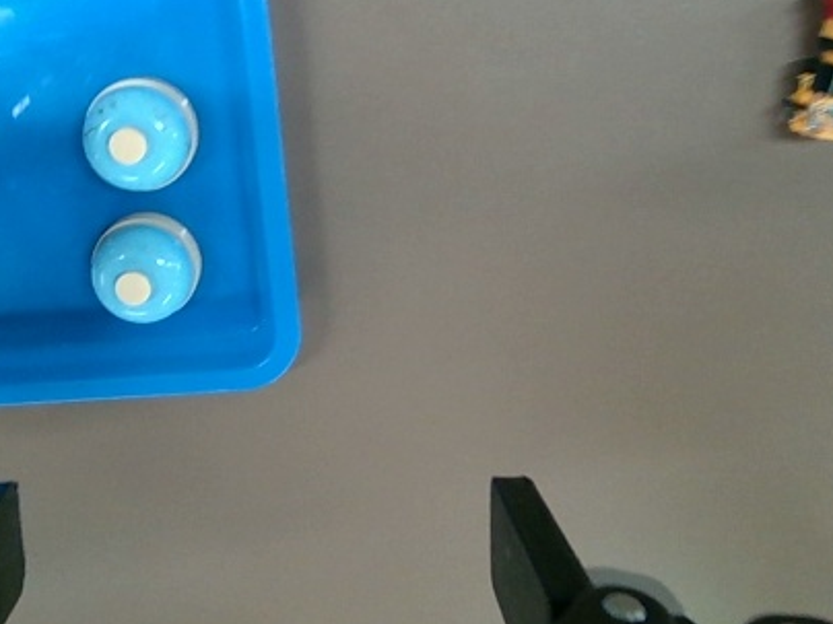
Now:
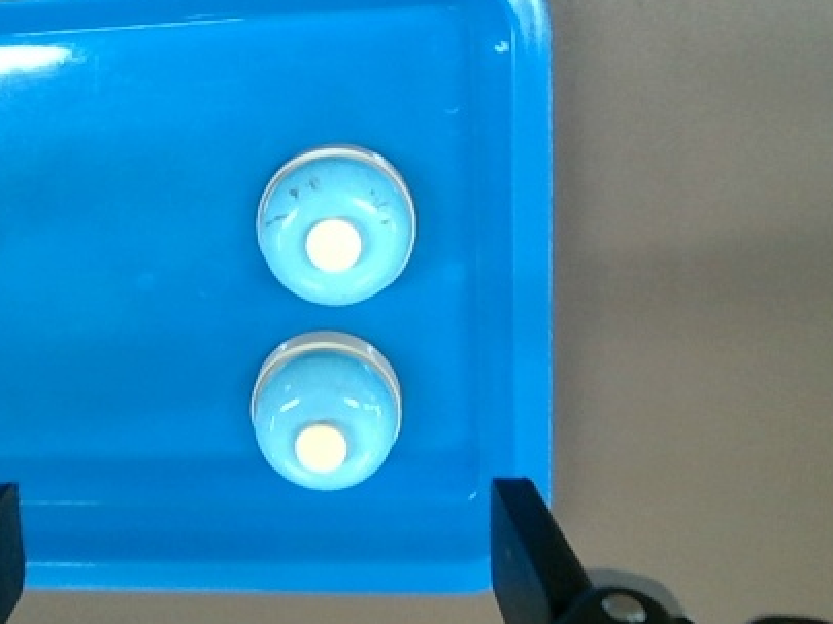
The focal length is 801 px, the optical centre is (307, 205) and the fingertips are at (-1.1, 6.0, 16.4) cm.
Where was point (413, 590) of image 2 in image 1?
[211, 387]
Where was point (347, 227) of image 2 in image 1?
[135, 134]
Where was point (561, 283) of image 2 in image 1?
[304, 167]
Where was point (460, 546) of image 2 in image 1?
[245, 356]
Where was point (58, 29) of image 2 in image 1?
out of view
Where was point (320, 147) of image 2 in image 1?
[124, 79]
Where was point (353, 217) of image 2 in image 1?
[140, 126]
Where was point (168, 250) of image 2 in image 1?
[24, 159]
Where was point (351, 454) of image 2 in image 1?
[155, 292]
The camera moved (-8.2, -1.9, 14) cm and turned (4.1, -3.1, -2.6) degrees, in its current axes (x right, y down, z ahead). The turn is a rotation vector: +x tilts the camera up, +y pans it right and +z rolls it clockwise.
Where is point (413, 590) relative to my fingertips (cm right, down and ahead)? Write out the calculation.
In image 1: (211, 387)
Lens distortion: small
Without the rotation = (211, 387) rotated by (-4.1, 3.1, 2.6) degrees = (244, 444)
Disparity in x = 244 − 413 = -169 px
Pixels from centre = 244 − 307 = -63 px
Depth = (focal length × move right − pixels from centre × move ahead) / disparity = (801 × (-8.2) − (-63) × 14) / (-169) = (-6568.2 − (-882)) / (-169) = -5686.2 / (-169) = 33.6 cm
Right of the camera ≈ 4.5 cm
Down from the camera ≈ 16.4 cm
Offset = (right, down, depth) − fingertips = (4.5, 16.4, 33.6) − (-1.1, 6.0, 16.4) = (5.6, 10.4, 17.2) cm
Would closing now pinch that exact spot? no
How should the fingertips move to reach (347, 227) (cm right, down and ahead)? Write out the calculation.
In image 1: (135, 134)
Lens distortion: small
Without the rotation = (135, 134) rotated by (-4.1, 3.1, 2.6) degrees = (183, 185)
Disparity in x = 183 − 347 = -164 px
Pixels from centre = 183 − 307 = -124 px
Depth = (focal length × move right − pixels from centre × move ahead) / disparity = (801 × (-8.2) − (-124) × 14) / (-164) = (-6568.2 − (-1736)) / (-164) = -4832.2 / (-164) = 29.5 cm
Right of the camera = (x − centre x) × depth / focal length = (347 − 307) × 29.5 / 801 = 1.5 cm
Down from the camera = (y − centre y) × depth / focal length = (227 − 205) × 29.5 / 801 = 0.8 cm
Offset = (right, down, depth) − fingertips = (1.5, 0.8, 29.5) − (-1.1, 6.0, 16.4) = (2.6, -5.2, 13.1) cm
Would closing now pinch that exact spot? no
